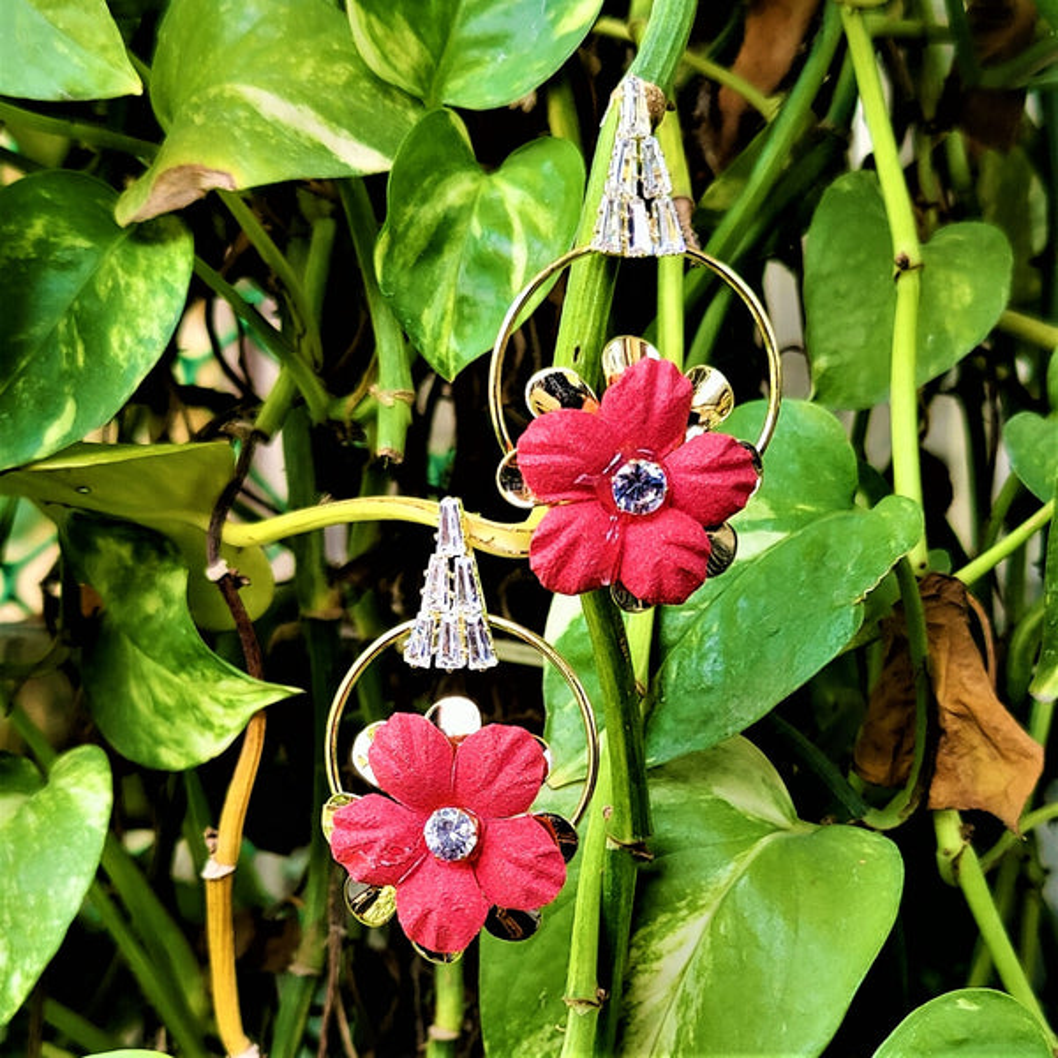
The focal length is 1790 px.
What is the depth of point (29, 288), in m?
0.268
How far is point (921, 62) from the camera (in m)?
0.354
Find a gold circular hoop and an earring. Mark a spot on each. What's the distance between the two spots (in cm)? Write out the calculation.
Gold circular hoop: pixel (693, 256), depth ≈ 22.5 cm
Earring: pixel (642, 420), depth ≈ 20.5 cm
Offset across the image ≈ 2.3 cm
Depth offset = 22.5 − 20.5 = 2.0 cm
Straight-line distance = √(offset across the image² + depth offset²) = √(2.3² + 2.0²) = 3.0 cm
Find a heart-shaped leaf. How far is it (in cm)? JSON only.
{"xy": [716, 926], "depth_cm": 25.2}
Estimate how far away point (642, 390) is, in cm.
20.4
